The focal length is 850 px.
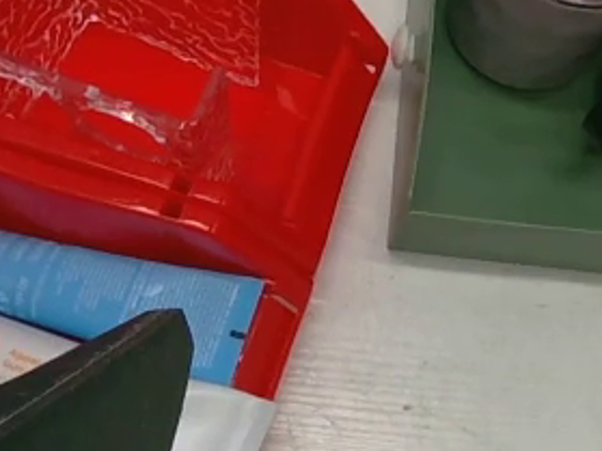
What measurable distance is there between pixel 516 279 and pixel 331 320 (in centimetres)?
9.1

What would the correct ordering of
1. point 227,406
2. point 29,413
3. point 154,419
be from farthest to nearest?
point 227,406
point 154,419
point 29,413

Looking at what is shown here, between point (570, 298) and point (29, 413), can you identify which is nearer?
point (29, 413)

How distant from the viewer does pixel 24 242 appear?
0.355m

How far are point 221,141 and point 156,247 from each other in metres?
0.066

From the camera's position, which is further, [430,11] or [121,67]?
[121,67]

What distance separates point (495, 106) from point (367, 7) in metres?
0.085

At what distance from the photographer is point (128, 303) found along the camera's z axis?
1.112ft

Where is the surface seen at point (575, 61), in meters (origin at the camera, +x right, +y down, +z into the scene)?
(0.133, -0.081, 0.401)

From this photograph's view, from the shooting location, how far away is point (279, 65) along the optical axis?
41.8cm

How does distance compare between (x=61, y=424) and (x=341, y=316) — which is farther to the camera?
(x=341, y=316)

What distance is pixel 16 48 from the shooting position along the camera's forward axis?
38.4 cm

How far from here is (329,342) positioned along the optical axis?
38.5cm

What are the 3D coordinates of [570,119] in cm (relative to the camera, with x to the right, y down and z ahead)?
(14.0, -5.5, 42.7)

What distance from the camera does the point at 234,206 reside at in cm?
32.8

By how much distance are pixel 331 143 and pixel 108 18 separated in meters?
0.127

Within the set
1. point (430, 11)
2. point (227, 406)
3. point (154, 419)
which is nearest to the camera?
point (154, 419)

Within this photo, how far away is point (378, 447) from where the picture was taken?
370 mm

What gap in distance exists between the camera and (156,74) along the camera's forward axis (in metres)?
0.420

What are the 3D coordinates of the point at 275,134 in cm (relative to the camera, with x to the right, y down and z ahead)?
(-1.1, -4.3, 41.4)

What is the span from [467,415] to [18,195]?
207 mm

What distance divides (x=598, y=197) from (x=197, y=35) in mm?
210

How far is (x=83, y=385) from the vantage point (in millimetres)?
114
